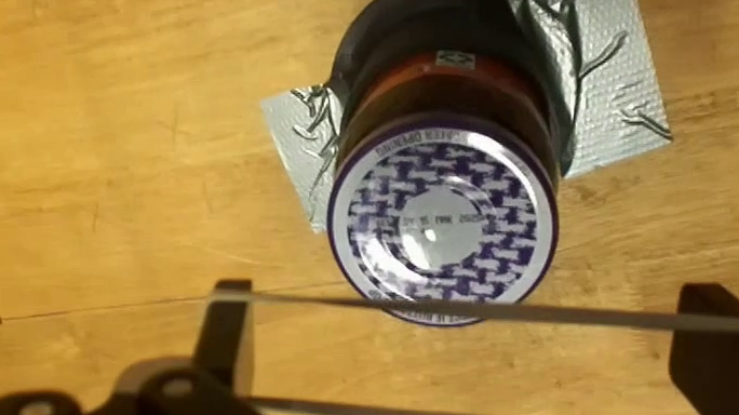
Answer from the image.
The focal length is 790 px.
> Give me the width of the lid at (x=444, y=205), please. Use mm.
65 millimeters
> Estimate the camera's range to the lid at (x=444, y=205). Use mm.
230 millimeters
